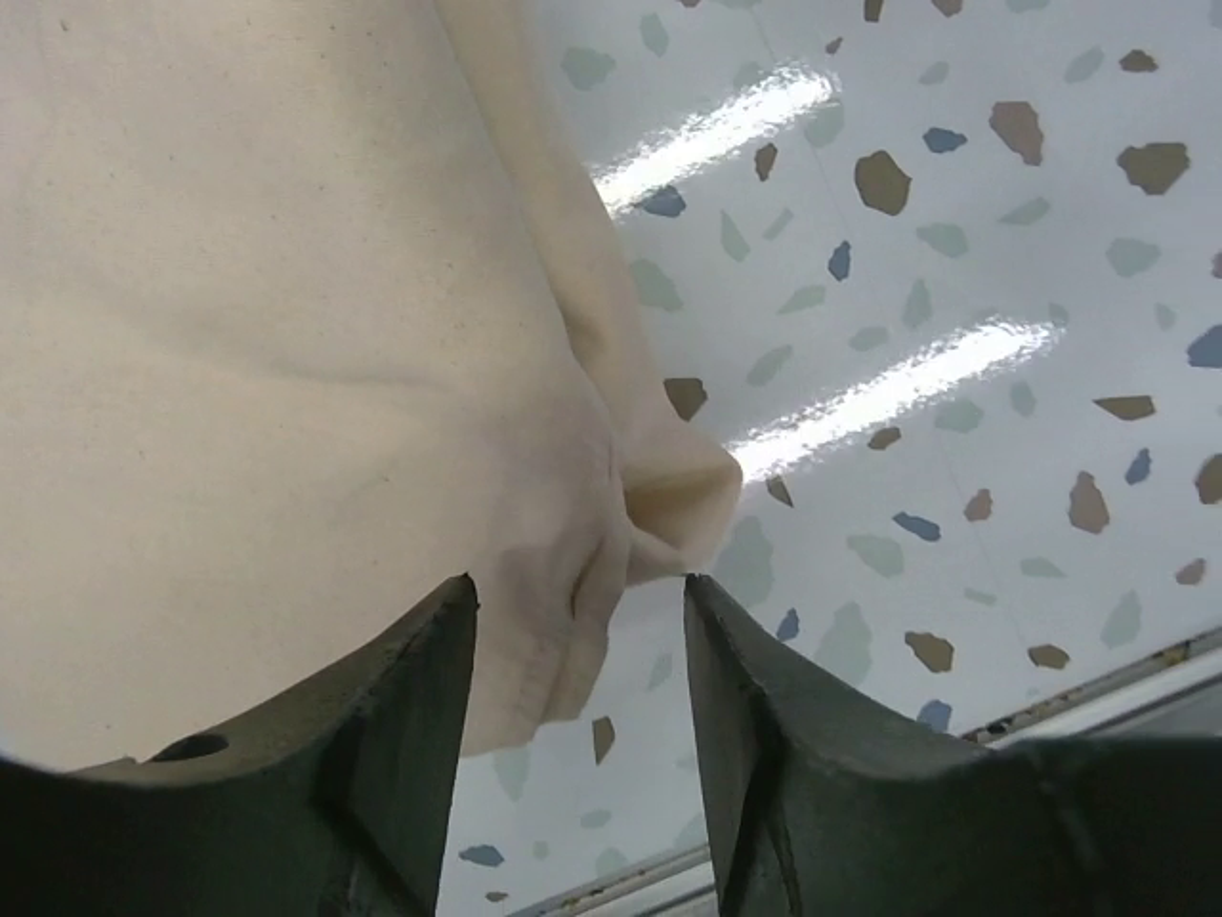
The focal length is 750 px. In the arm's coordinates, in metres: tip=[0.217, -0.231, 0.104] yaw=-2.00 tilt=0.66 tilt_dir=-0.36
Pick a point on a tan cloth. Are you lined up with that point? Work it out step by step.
Tan cloth: pixel (302, 392)
Where the gripper would land if it went straight down: (592, 551)
Error right in the image ~ -0.067 m
Error up in the image ~ 0.035 m
Image right, in the arm's axes = (cos(yaw), sin(yaw)) = (cos(-2.00), sin(-2.00)) = (-0.416, -0.909)
Image up, in the arm's axes = (-sin(yaw), cos(yaw)) = (0.909, -0.416)
Move = error right * image right + error up * image up = -0.067 * (-0.416, -0.909) + 0.035 * (0.909, -0.416) = (0.060, 0.046) m
Goal = tip + move = (0.217, -0.231) + (0.060, 0.046) = (0.277, -0.185) m
Distance to move = sqrt(0.060**2 + 0.046**2) = 0.076 m
Lined up (within 0.02 m)? 0.076 >= 0.02, so no
